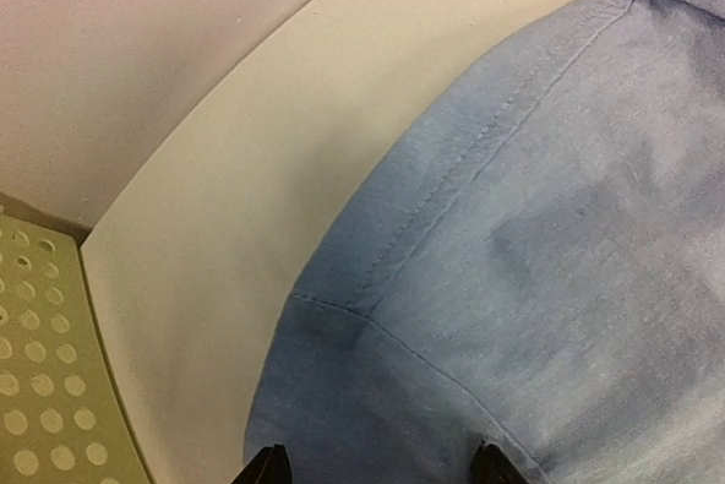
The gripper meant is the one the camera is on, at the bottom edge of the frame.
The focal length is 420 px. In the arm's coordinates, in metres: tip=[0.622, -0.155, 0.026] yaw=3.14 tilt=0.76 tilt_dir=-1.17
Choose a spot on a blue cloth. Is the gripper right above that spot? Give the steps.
Blue cloth: at (548, 282)
Spot straight below the gripper: (395, 459)
Error right in the picture ≈ 0.041 m
Error up in the picture ≈ 0.045 m
Picture right, in the arm's axes = (cos(yaw), sin(yaw)) = (cos(3.14), sin(3.14)) = (-1.000, 0.002)
Picture up, in the arm's axes = (-sin(yaw), cos(yaw)) = (-0.002, -1.000)
Move = error right * picture right + error up * picture up = 0.041 * (-1.000, 0.002) + 0.045 * (-0.002, -1.000) = (-0.041, -0.045) m
New position = tip + move = (0.622, -0.155) + (-0.041, -0.045) = (0.581, -0.200) m
Length of the move = sqrt((-0.041)^2 + (-0.045)^2) = 0.061 m
Lined up (within 0.02 m)? 0.061 >= 0.02, so no
